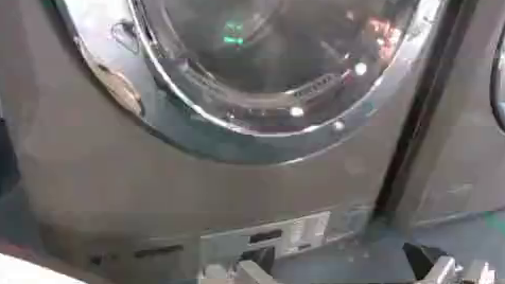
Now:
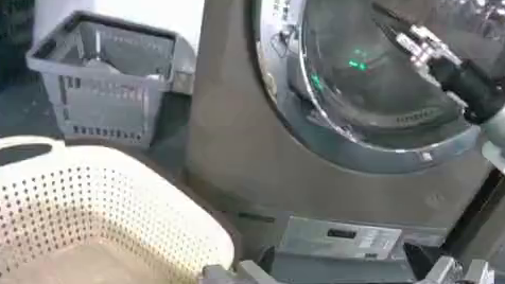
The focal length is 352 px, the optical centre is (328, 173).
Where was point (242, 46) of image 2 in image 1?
[58, 45]
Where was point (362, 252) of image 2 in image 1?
[293, 247]
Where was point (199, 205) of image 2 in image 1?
[65, 271]
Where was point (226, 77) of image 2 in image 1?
[50, 92]
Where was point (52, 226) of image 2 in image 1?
out of view
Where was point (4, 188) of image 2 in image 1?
out of view
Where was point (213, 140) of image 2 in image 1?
[65, 177]
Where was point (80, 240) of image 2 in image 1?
out of view
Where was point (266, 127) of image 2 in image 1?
[134, 143]
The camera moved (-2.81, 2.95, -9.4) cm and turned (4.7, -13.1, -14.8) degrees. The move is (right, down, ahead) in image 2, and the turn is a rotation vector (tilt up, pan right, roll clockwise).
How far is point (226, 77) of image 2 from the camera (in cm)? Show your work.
Same point in image 1: (50, 92)
Lens distortion: small
Without the rotation = (50, 92) rotated by (-4.7, 13.1, 14.8) degrees = (186, 81)
Shift in x = 186 - 226 = -40 px
Pixels from centre = 186 - 328 = -142 px
Depth = (focal length × move right - pixels from centre × move ahead) / shift = (352 × (-2.81) - (-142) × (-9.4)) / (-40) = (-989.12 - 1334.8) / (-40) = -2323.92 / (-40) = 58.1 cm
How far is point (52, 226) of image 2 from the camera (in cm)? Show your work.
Same point in image 1: out of view, so can't triangulate
Depth by eye ≈ 60.6 cm
